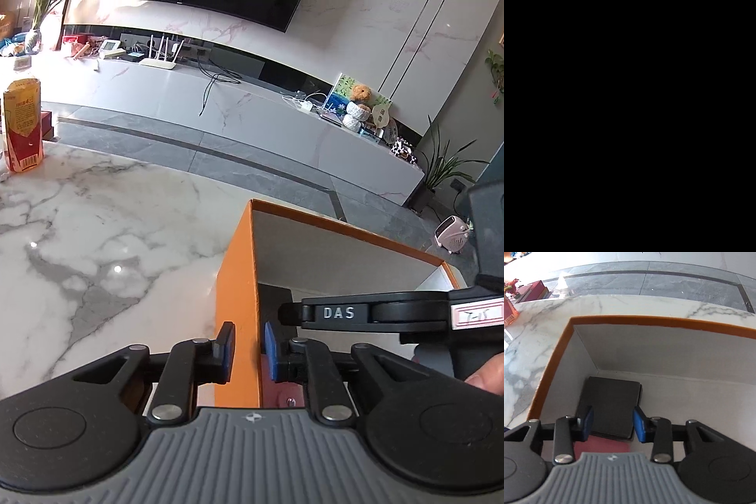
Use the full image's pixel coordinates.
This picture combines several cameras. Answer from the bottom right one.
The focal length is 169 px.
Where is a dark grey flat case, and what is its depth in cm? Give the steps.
Location: (612, 398)
Endpoints: (601, 436), (613, 378)
Apparent size = sqrt((613 - 601)^2 + (436 - 378)^2) = 59 px
Actual size ≈ 7.5 cm
Depth = focal length * actual size / apparent size = 169 * 7.5 / 59 = 21.5 cm
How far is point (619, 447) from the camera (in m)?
0.187
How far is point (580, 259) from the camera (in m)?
1.403
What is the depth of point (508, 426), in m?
0.259
